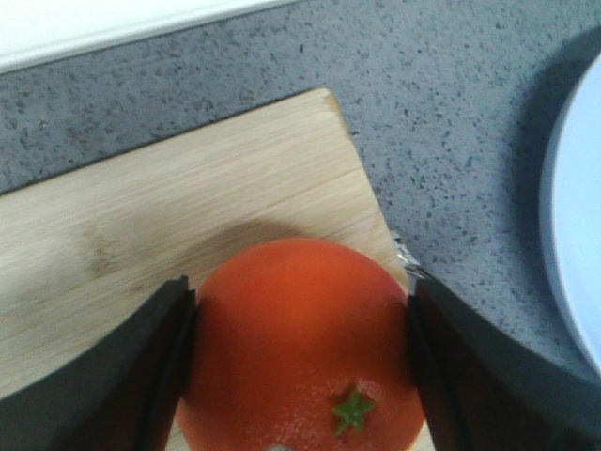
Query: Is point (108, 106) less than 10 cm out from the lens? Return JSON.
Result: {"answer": false}
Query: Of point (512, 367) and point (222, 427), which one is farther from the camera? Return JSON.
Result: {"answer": "point (222, 427)"}
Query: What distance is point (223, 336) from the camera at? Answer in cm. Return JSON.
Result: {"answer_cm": 10.7}
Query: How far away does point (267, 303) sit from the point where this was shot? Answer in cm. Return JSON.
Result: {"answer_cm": 10.7}
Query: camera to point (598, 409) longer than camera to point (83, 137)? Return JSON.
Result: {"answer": false}
